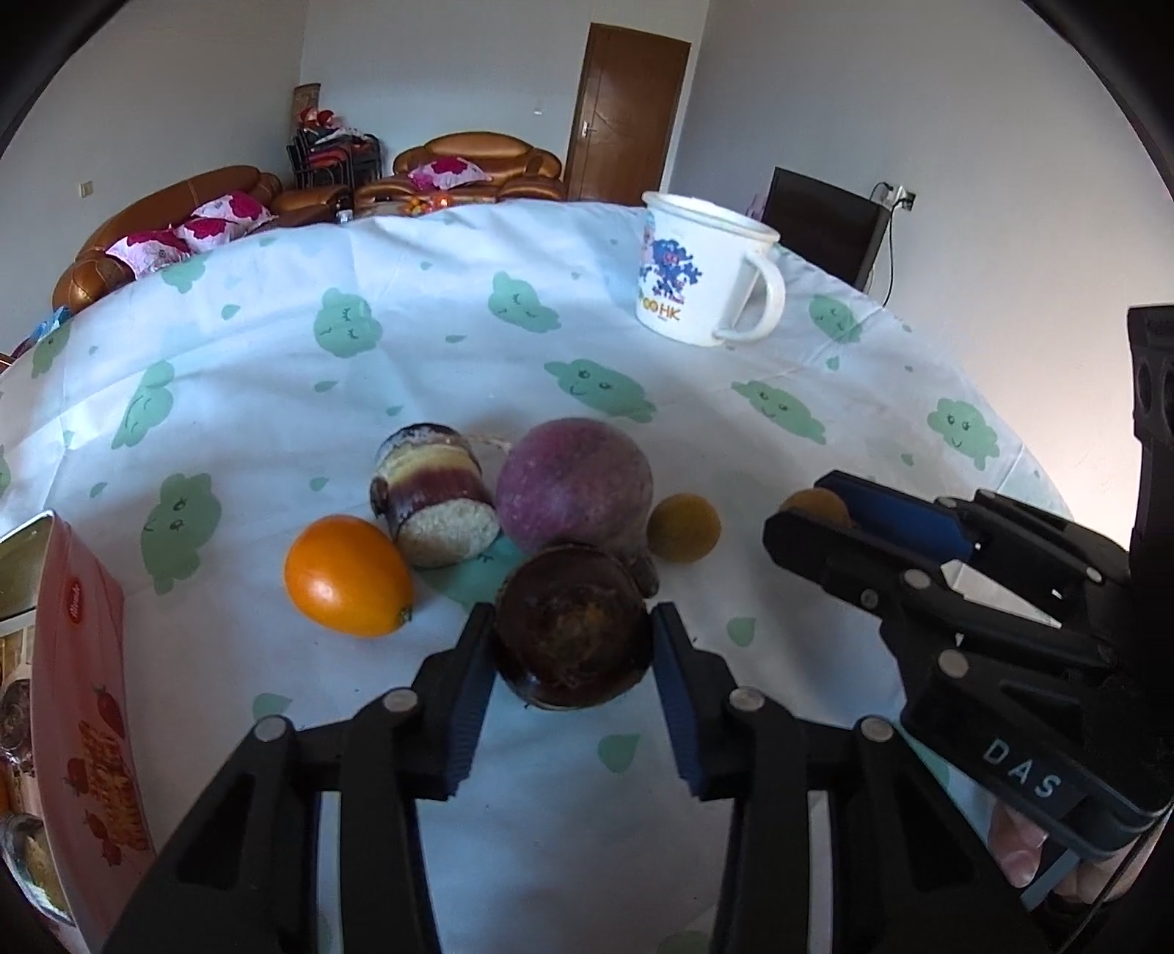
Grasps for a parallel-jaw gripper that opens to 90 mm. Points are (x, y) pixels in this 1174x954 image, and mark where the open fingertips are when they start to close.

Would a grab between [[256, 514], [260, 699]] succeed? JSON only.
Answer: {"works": false, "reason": "misses"}

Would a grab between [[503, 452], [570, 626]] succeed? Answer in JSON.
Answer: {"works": true}

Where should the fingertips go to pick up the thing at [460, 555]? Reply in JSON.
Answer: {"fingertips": [[460, 426], [546, 616]]}

